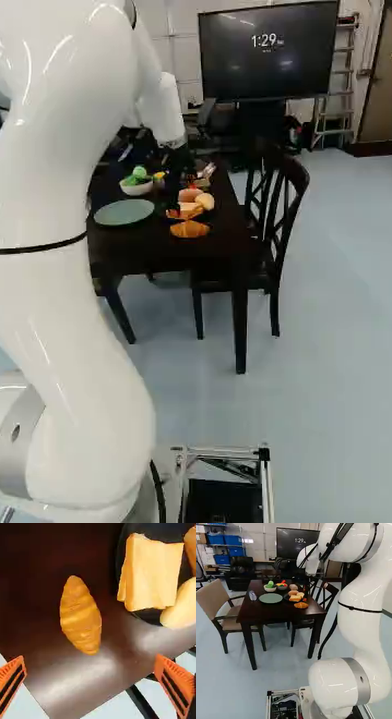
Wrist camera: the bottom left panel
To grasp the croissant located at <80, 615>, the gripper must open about 0.067 metres.
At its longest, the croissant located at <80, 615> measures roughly 0.121 metres.
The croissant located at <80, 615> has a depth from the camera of 0.254 metres.
